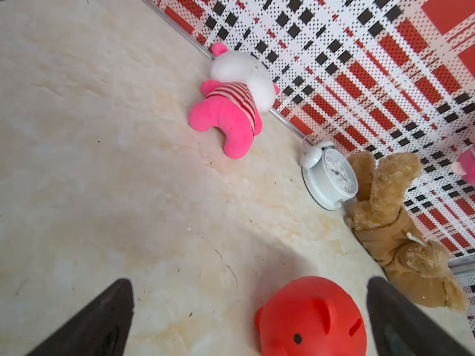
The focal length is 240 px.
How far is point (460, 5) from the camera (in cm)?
40.1
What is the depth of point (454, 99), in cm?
50.4
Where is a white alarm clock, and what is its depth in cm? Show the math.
Position in the image: (330, 179)
Edge pixels: (307, 149), (346, 199)
Apparent size = √((346 − 307)² + (199 − 149)²) = 63 px
True size ≈ 11.7 cm
Distance = focal length × true size ÷ apparent size = 240 × 11.7 ÷ 63 = 44.6 cm
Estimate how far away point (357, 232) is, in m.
0.494
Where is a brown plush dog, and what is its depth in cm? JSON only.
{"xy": [412, 258], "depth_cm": 41.3}
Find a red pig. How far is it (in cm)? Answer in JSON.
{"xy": [311, 327], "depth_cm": 23.3}
